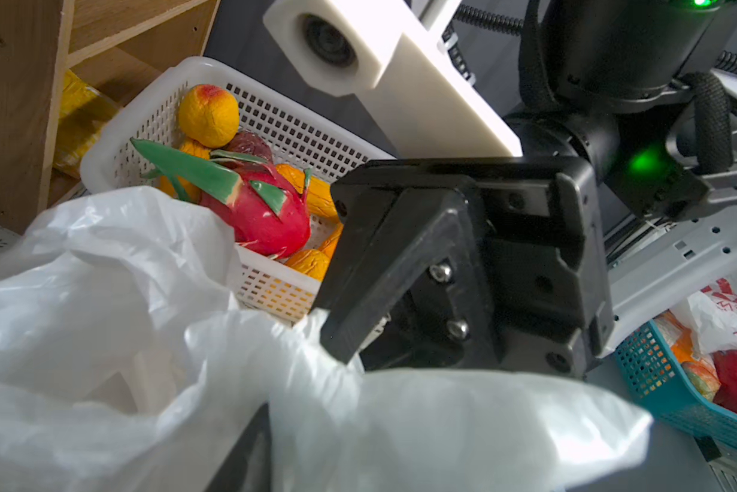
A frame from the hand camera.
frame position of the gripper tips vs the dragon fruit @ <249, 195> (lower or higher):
Lower.
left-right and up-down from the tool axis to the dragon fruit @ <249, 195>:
Left 10.4 centimeters, then down 9.3 centimeters.
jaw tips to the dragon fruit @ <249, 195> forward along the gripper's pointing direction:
29.4 centimeters.
